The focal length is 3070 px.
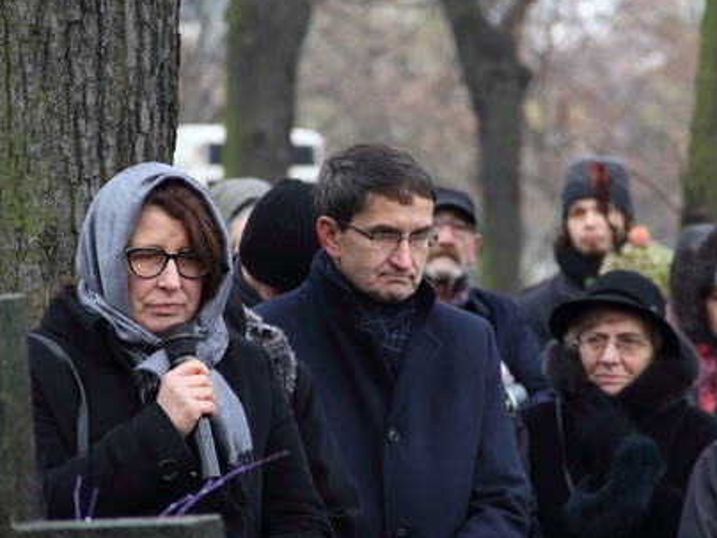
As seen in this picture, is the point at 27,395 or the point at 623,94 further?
the point at 623,94

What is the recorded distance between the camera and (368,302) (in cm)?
807

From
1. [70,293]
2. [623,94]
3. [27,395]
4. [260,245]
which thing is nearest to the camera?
[27,395]

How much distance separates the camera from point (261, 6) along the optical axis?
76.2 ft

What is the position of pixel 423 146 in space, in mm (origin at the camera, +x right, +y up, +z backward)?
(1400, 2646, -66230)

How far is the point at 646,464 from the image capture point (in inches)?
360

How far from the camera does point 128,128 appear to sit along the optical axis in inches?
309

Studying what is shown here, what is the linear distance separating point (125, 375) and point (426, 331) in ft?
6.21

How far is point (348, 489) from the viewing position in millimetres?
6994

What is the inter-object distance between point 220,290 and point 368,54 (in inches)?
2252

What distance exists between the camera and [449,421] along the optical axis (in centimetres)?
800

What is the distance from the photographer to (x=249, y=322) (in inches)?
282

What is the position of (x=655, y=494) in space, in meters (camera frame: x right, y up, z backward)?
(0.89, -0.68, -9.23)

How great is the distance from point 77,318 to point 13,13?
1499 millimetres

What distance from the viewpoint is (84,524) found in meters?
4.64

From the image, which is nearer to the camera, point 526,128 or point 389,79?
point 526,128

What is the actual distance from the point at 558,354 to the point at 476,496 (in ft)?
5.82

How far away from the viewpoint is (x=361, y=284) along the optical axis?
8.02 metres

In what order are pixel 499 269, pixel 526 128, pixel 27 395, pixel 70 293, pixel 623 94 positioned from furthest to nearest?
pixel 623 94 > pixel 526 128 > pixel 499 269 > pixel 70 293 > pixel 27 395

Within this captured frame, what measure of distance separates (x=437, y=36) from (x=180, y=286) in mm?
54344

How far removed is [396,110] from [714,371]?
178 ft

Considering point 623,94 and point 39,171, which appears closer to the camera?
point 39,171

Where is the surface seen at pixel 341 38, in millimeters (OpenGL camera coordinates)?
(-352, 4819, -64023)
